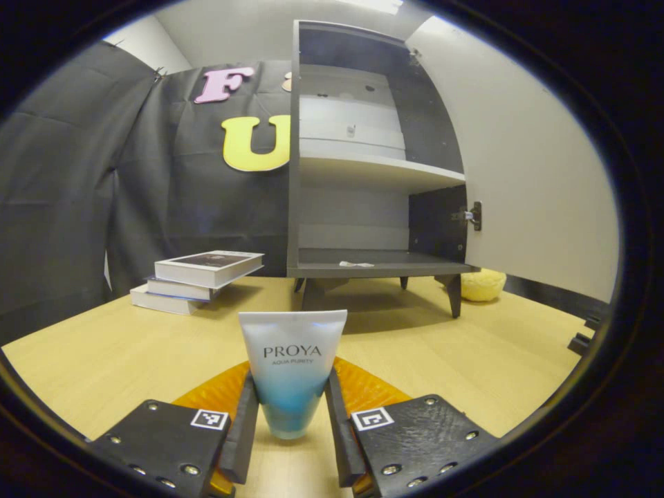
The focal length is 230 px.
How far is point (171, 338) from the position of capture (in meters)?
0.286

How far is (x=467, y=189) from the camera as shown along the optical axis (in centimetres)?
41.0

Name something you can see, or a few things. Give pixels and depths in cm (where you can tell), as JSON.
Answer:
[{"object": "grey cabinet", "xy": [374, 165], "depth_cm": 37.5}, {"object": "wooden table", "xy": [125, 346], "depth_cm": 20.7}, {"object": "yellow soft ball", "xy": [482, 284]}, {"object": "white-to-blue cosmetic tube", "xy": [292, 366], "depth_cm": 9.6}]

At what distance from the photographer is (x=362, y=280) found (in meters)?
0.805

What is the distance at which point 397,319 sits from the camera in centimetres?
46.9

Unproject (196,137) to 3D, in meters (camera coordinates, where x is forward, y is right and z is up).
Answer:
(0.742, -0.581, 0.588)

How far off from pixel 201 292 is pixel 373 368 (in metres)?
0.372

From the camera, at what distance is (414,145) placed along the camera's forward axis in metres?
0.618

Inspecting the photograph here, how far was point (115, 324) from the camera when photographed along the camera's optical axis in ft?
0.851

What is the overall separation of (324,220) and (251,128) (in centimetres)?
62.3

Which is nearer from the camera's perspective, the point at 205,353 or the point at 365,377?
the point at 365,377

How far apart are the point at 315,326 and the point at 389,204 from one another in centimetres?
63.6

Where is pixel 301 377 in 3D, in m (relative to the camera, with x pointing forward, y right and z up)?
(0.097, -0.012, -0.076)

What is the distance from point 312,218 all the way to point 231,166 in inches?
18.68

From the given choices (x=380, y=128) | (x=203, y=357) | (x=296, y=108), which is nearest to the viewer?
(x=203, y=357)

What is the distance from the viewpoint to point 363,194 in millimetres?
651

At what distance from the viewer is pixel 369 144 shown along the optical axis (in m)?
0.660
